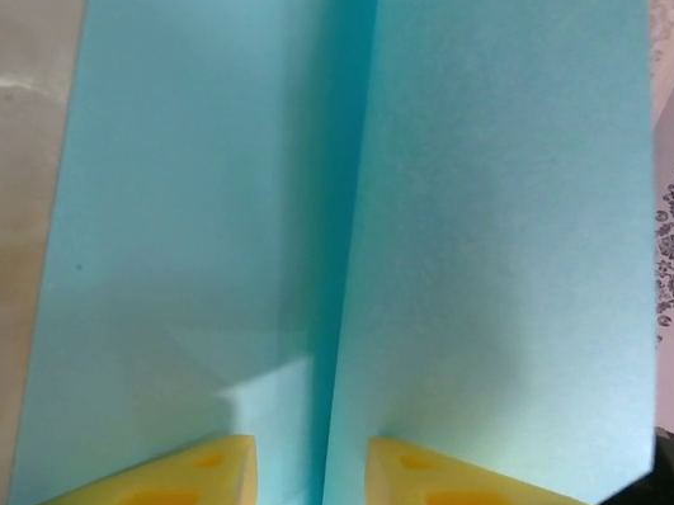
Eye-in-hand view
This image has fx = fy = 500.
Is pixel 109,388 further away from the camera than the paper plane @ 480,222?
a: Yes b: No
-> b
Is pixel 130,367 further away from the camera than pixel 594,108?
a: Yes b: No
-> b
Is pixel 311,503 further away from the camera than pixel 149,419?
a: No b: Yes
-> b
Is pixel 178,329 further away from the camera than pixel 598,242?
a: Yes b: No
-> b
